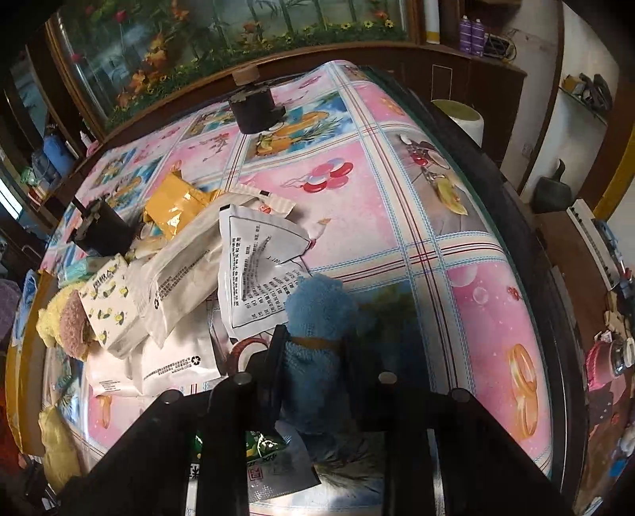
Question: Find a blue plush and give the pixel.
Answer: (x=318, y=317)

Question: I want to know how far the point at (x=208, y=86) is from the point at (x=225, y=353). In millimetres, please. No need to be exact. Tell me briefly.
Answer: About 1238 mm.

